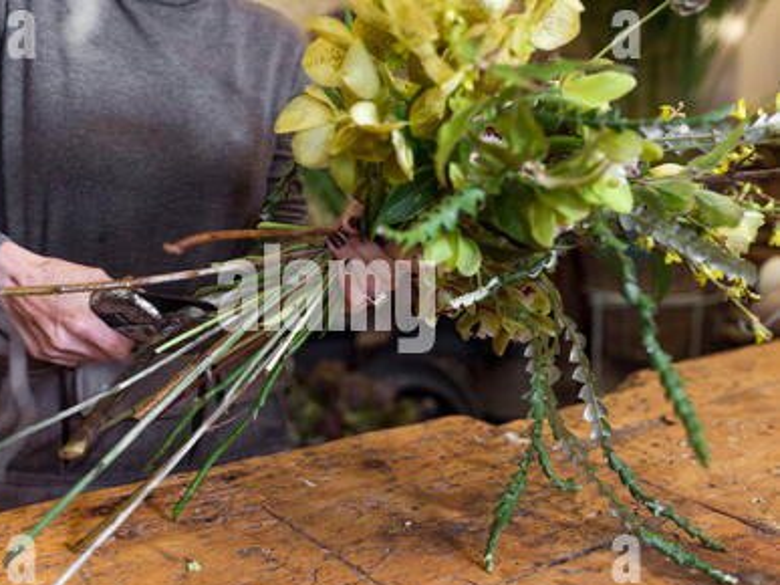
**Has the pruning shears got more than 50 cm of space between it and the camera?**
Yep.

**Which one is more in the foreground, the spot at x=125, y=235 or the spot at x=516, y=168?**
The spot at x=516, y=168.

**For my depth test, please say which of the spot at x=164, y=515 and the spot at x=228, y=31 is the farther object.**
The spot at x=228, y=31.

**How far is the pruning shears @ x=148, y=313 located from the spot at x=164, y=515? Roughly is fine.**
15 cm.

